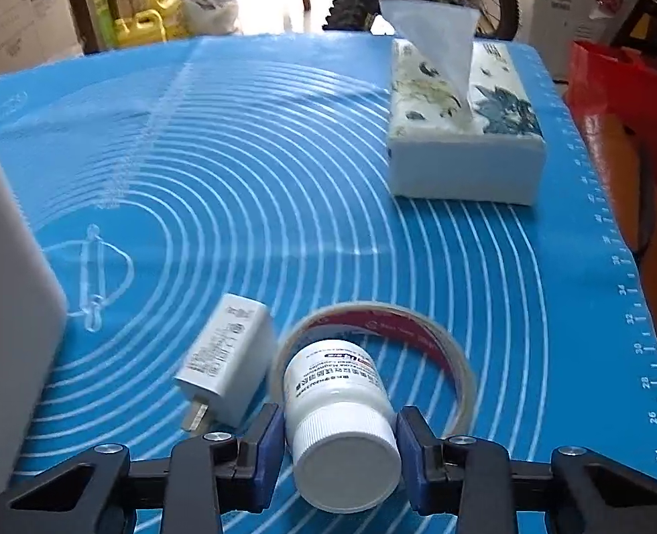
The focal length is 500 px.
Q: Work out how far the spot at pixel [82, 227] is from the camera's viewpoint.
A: 12 inches, roughly.
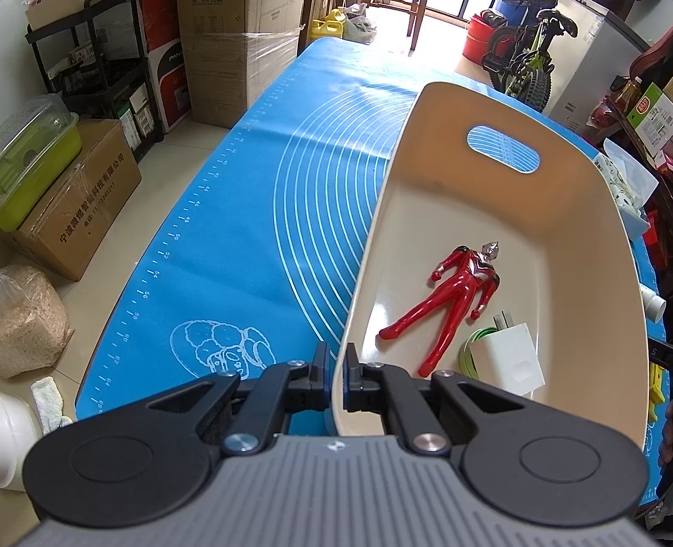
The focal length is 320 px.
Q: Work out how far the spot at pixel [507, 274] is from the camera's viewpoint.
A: 11 inches, roughly.
